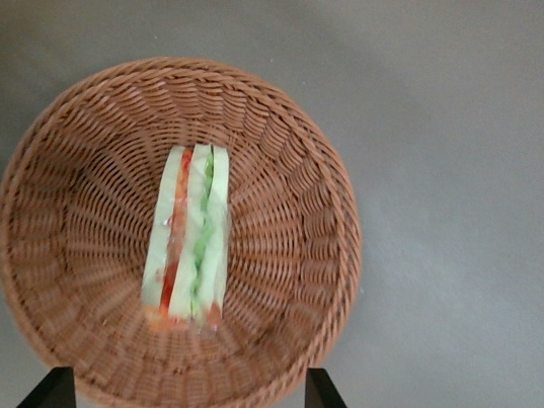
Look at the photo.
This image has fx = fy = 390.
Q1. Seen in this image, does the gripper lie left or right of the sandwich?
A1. Right.

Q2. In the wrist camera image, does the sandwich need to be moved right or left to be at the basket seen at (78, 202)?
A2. Left.

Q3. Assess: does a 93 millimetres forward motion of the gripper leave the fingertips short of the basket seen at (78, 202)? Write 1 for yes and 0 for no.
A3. 1

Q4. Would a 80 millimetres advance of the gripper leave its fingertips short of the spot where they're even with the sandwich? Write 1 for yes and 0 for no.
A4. 1

